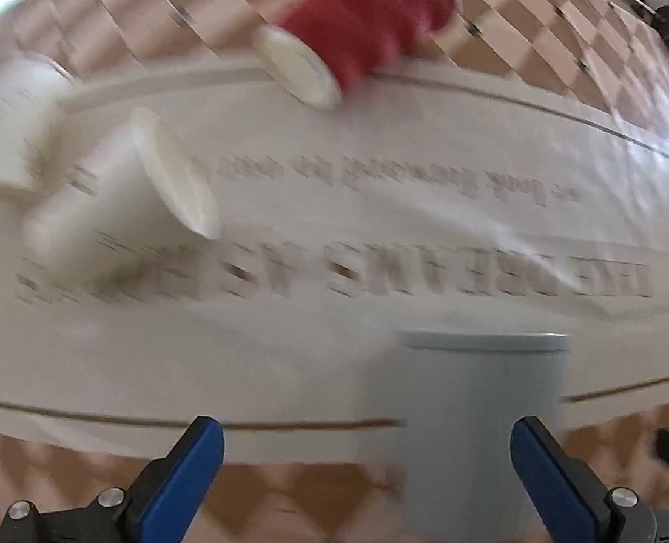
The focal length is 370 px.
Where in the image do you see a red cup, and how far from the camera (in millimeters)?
(363,39), 183 millimeters

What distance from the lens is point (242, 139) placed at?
22.2cm

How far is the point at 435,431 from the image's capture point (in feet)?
0.462

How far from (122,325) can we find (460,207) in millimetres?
222

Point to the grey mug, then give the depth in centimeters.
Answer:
(475, 436), 13.2 centimeters

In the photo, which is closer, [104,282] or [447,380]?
[447,380]

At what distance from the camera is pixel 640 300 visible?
23.0 centimetres

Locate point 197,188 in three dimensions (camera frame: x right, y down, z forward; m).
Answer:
(-0.081, -0.050, 0.205)

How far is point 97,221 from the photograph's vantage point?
0.488ft

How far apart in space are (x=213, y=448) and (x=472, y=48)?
1.048ft

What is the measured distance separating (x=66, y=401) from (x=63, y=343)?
3.7cm

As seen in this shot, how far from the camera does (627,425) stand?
21.1cm

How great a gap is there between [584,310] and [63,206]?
12.90 inches

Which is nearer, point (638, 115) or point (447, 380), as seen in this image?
point (447, 380)

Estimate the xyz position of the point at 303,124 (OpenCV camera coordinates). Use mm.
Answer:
(-21, -95, 227)

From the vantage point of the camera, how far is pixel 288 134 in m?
0.225

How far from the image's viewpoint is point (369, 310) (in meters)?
0.211

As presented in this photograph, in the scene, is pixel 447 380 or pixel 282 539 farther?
pixel 282 539

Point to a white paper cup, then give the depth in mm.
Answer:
(120, 200), 146 mm

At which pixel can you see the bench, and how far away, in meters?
[423, 230], 0.221 meters

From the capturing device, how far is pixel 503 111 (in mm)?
243
